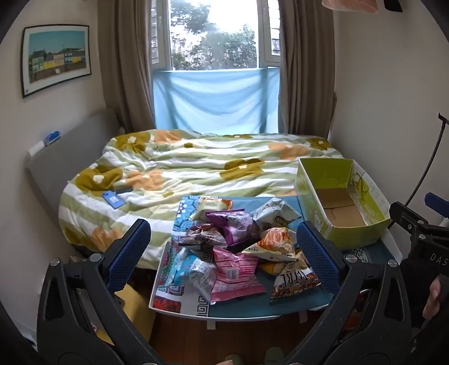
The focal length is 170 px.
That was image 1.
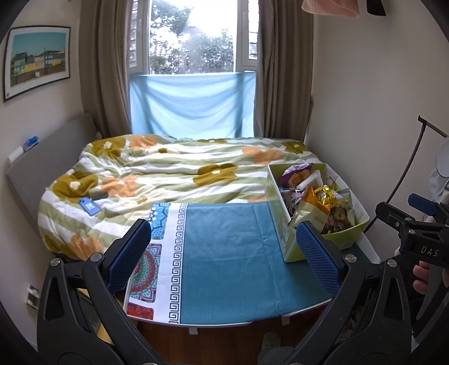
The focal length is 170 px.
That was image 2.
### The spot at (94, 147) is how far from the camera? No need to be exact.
Around 1.1 m

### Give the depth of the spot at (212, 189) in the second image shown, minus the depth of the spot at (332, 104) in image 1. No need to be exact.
-0.4 m

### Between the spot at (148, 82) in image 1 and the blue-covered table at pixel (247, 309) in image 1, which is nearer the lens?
The blue-covered table at pixel (247, 309) in image 1

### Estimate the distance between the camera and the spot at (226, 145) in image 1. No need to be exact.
Around 1.3 m

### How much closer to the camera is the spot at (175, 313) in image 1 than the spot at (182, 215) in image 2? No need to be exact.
0.3 m

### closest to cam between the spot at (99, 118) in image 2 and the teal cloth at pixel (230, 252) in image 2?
The teal cloth at pixel (230, 252) in image 2

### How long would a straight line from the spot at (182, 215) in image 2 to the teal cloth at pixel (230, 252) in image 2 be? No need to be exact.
Around 0.2 m

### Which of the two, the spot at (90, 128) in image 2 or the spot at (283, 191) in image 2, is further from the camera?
The spot at (90, 128) in image 2

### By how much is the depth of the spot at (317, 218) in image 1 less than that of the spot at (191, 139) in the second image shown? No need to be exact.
1.2 m

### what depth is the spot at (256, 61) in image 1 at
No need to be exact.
Around 1.4 m

